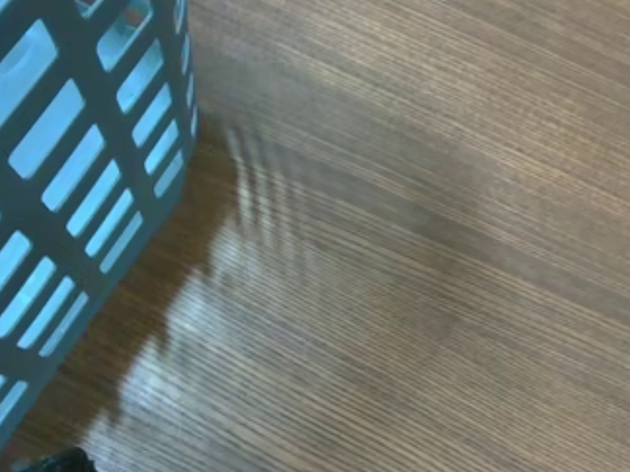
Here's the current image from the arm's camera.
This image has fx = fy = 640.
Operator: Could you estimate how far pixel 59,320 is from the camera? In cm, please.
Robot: 24.5 cm
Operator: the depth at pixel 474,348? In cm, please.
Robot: 29.6 cm
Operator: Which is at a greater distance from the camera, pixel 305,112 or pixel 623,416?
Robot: Pixel 305,112
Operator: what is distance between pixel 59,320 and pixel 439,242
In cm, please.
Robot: 17.1 cm
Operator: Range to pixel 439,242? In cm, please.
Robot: 31.7 cm
